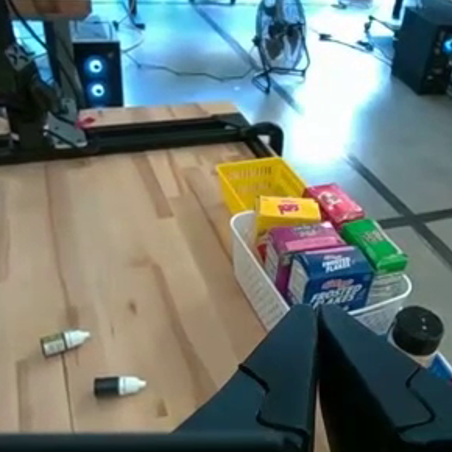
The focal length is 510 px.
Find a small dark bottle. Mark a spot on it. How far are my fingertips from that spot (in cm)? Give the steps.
Where the fingertips would meet: at (327, 331), depth ~ 10.9 cm
Small dark bottle: at (416, 331), depth ~ 45.9 cm
Forward = object depth - fingertip depth = 45.9 - 10.9 = 35.0 cm
Right of the fingertips ~ 11.5 cm
Down from the fingertips ~ 6.0 cm
Straight-line distance = sqrt(forward**2 + right**2 + down**2) = sqrt(35.0**2 + 11.5**2 + 6.0**2) = 37.3 cm
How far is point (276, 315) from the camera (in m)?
0.539
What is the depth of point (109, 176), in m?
0.803
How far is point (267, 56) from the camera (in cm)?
339.8
